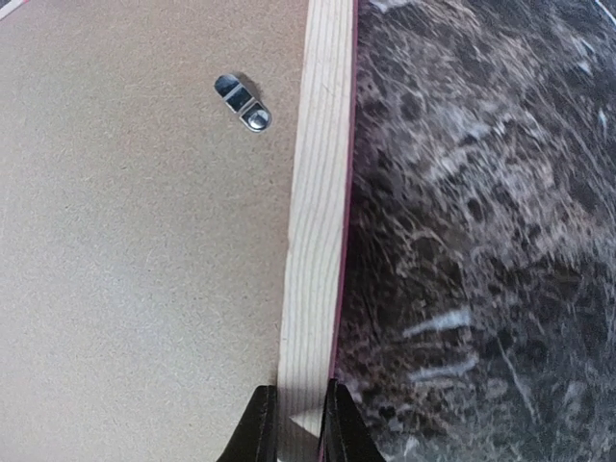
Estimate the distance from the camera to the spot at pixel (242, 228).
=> 0.103 metres
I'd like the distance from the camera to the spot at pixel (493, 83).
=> 0.093 metres
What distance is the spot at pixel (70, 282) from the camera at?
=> 0.119 metres
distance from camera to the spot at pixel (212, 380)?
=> 0.107 metres
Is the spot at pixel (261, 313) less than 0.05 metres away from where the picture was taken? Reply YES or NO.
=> NO
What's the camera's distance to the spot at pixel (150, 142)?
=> 0.110 metres
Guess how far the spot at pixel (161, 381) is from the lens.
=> 0.110 metres
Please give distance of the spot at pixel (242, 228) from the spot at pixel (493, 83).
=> 0.100 metres
